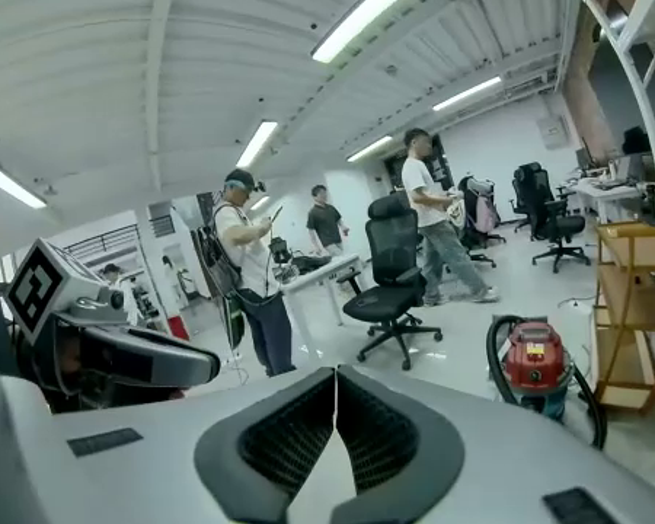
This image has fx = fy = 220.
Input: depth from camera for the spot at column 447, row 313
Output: Estimated at 188 centimeters.
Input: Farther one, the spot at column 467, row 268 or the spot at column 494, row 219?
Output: The spot at column 494, row 219 is further.
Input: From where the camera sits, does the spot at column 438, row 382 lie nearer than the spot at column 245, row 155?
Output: yes
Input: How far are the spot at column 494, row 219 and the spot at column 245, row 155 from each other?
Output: The distance is about 350 centimeters.
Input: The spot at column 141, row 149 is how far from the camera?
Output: That's 227 centimeters.
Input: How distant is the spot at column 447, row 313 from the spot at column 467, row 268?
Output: Looks like 46 centimeters.
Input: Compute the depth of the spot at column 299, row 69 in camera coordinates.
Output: 204 centimeters from the camera.
